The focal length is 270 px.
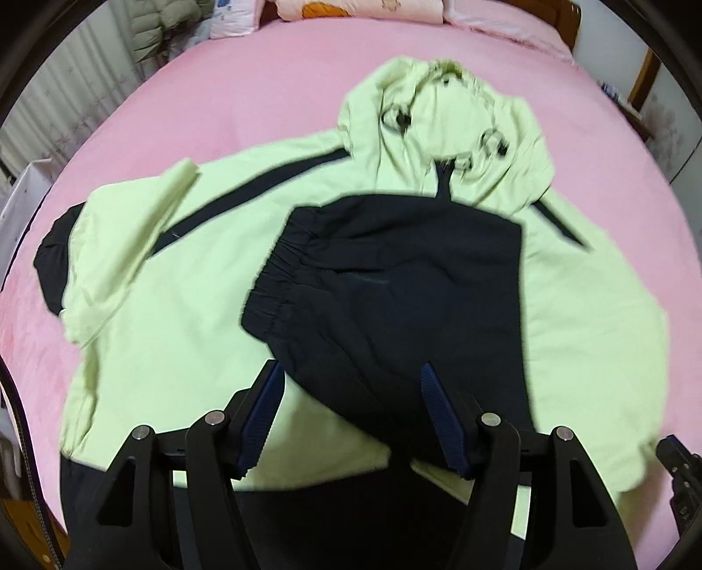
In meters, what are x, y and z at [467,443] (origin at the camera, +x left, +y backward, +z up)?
(-0.033, -0.063, -0.041)

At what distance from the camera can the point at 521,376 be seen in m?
0.147

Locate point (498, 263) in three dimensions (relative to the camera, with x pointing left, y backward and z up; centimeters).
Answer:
(-10.4, -16.7, 2.4)

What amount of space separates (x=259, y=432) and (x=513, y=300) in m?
0.175

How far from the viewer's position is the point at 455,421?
0.071 m

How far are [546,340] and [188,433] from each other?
21.9 cm

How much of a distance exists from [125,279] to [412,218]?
0.249 meters

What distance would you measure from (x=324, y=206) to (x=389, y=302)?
91 mm

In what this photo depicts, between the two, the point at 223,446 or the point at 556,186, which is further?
the point at 556,186

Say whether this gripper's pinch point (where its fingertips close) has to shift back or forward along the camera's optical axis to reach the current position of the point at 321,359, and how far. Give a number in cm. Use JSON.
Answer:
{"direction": "forward", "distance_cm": 3.2}

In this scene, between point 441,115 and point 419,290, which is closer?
point 419,290

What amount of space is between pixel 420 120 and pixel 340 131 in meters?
0.088

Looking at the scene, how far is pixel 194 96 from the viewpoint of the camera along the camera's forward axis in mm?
355

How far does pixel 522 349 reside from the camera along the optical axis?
157 mm

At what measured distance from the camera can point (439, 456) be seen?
13.5cm

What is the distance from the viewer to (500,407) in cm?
13.8

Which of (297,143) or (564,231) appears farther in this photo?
(297,143)

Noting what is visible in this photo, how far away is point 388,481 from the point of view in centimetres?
13.0

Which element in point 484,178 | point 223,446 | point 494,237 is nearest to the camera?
point 223,446

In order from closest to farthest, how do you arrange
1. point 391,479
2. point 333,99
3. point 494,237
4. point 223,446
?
point 223,446 → point 391,479 → point 494,237 → point 333,99

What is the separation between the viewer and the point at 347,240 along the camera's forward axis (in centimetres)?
19.5

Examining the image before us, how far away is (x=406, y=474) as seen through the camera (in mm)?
132

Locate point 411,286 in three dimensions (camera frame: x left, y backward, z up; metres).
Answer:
(-0.042, -0.179, 0.007)

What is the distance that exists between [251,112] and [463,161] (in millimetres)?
286

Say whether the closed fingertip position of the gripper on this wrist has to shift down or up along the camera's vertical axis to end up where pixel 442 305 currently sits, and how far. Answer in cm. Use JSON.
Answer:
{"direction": "up", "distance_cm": 2.9}

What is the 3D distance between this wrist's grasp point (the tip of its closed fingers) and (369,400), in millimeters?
35

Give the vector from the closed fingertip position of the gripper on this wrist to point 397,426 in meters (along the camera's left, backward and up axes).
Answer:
(-0.029, -0.014, -0.041)
